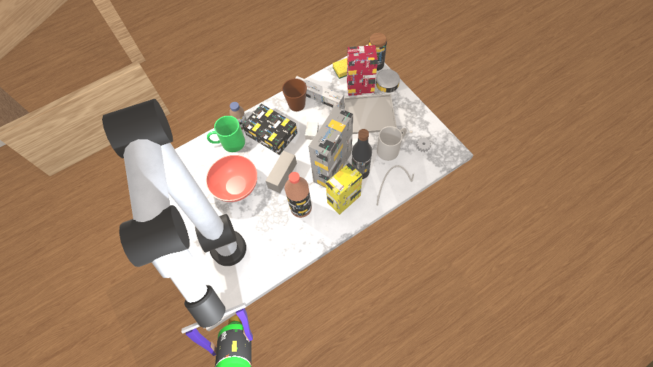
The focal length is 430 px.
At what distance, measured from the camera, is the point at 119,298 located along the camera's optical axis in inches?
86.18

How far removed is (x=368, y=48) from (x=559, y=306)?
1.620 m

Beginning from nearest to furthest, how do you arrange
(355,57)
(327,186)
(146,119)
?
(146,119), (327,186), (355,57)

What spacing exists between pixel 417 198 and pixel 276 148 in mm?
1197

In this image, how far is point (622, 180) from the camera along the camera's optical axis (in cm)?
238.6

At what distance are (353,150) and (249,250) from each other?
0.438 m

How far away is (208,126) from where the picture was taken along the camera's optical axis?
103.86 inches

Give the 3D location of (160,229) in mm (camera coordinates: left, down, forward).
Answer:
(271, 76, 695)

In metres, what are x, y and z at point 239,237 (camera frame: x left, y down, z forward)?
(0.262, 0.161, 1.282)

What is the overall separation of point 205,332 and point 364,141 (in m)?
1.425

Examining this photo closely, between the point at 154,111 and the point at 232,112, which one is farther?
the point at 232,112

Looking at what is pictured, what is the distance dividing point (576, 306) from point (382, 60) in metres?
1.576

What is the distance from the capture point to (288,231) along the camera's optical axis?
1.321 metres

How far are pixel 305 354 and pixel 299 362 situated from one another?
0.047m

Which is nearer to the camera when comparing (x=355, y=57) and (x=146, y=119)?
(x=146, y=119)

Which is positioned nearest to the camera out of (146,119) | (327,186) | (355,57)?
(146,119)

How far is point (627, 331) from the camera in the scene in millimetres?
2040

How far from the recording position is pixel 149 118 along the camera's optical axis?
70.8 centimetres

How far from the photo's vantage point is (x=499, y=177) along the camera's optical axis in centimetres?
241.9

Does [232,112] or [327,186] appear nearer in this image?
[327,186]

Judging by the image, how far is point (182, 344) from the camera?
2.082m

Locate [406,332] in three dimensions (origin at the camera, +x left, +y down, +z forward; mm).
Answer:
(-389, 726, 2072)

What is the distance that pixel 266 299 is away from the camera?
2163 mm
